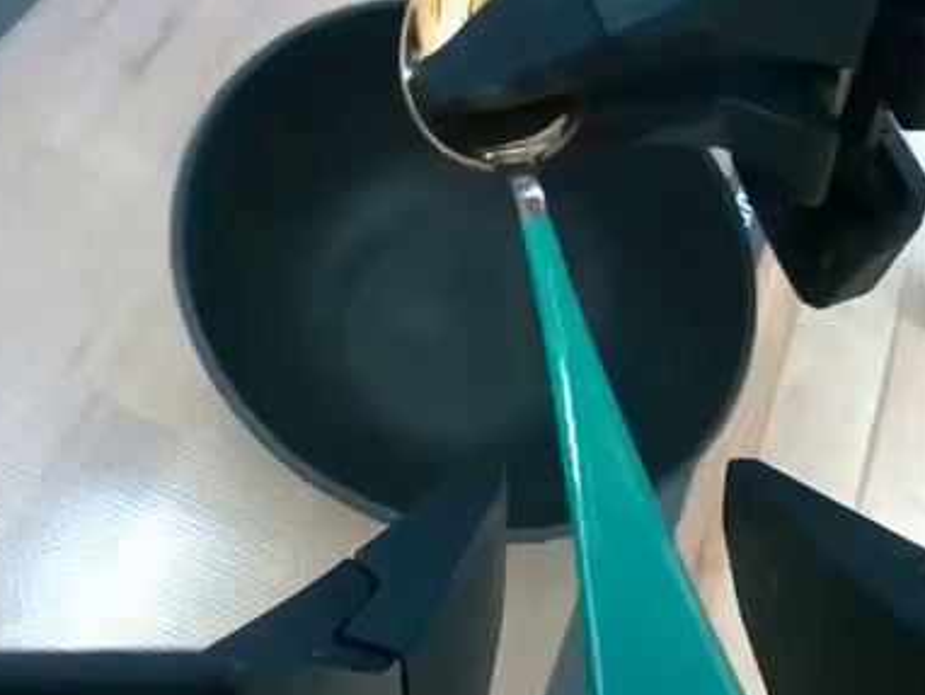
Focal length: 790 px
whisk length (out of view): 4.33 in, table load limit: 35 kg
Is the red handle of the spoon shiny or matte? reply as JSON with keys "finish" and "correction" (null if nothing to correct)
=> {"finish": "shiny", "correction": "the spoon's handle is teal green, not red"}
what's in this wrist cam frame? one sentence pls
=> A spoon with a teal handle is held over an empty dark bowl on a light wood-look surface, with black gripper parts around the edges.
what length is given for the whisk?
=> 4.33 in
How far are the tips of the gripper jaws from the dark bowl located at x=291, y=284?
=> Right now, the dark bowl located at x=291, y=284 is 15.2 centimeters from the gripper tips.
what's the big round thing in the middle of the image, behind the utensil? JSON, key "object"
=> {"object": "dark bowl"}
